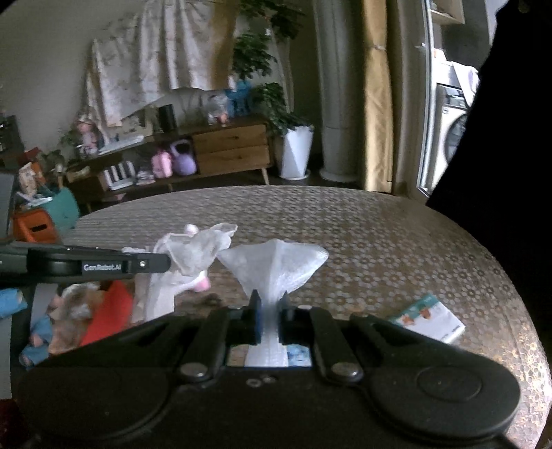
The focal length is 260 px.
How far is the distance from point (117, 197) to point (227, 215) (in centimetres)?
166.8

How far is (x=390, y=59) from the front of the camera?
1.13 m

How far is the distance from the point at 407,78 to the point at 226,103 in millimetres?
1186

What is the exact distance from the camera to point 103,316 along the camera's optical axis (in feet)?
1.03

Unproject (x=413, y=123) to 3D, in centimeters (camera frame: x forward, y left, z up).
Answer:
(125.7, -85.0, 67.0)

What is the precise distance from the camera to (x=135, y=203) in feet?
2.41

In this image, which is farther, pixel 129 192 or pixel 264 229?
pixel 129 192

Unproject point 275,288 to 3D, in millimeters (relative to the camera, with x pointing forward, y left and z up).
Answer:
(136, -2, -28)

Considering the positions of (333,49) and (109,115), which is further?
(109,115)

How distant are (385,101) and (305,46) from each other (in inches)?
26.59

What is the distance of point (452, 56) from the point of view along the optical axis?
3.271 ft

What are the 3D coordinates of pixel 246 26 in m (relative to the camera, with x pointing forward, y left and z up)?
(1.331, 0.169, 1.444)

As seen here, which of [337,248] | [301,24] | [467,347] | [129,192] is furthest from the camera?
[129,192]

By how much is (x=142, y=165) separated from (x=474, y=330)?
2125 mm

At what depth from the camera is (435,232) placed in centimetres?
47.5

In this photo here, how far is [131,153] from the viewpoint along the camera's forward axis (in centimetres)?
175.4

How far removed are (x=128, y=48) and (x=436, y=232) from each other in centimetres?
213.6

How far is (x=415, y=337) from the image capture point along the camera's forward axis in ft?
0.22

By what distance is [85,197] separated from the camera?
5.734ft

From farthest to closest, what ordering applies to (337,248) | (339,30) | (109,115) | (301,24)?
1. (109,115)
2. (301,24)
3. (339,30)
4. (337,248)

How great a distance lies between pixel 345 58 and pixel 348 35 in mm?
166

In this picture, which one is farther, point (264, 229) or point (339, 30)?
point (339, 30)

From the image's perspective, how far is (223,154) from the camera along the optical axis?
1.65 m
